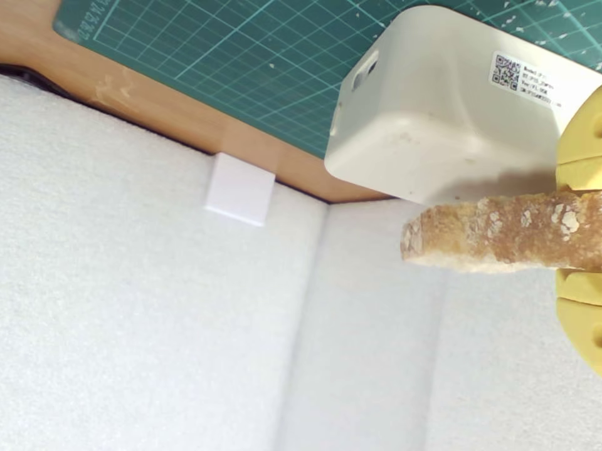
Operator: Would the box near (439, 113) be more than 29 centimetres from the camera in this shot?
Robot: No
Operator: depth from camera for point (319, 343)
Say it as you would aloud.
Robot: Fifty-seven centimetres
Operator: Estimate the distance between the camera and point (125, 277). Say it as you would aloud.
Robot: Forty-nine centimetres
Operator: Looking at this photo, would you say point (565, 361) is nearer to the camera than point (152, 131)?
Robot: Yes
Operator: Which lies at a shorter distance from the camera: point (286, 327) or point (338, 69)?
Robot: Point (338, 69)
